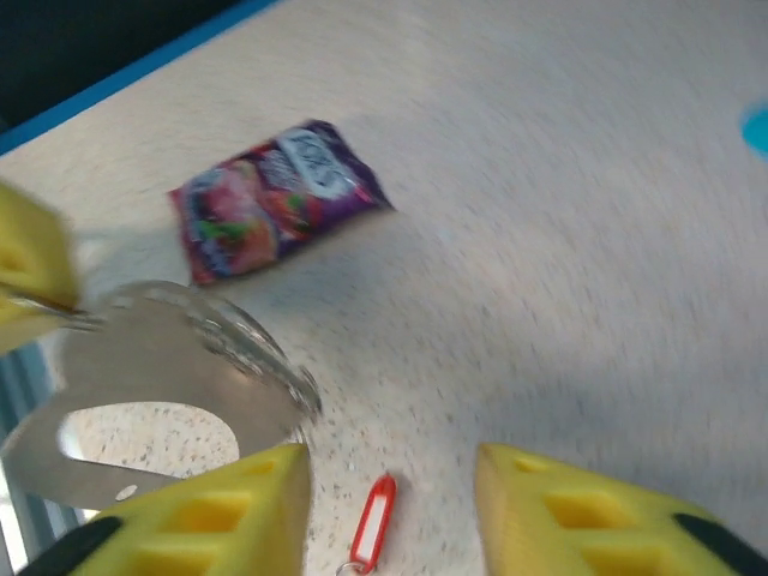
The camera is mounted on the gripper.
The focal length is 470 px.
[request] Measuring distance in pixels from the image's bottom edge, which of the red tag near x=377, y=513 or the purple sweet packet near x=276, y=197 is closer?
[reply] The red tag.
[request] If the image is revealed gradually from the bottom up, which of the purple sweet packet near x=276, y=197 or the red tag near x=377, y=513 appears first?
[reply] The red tag.
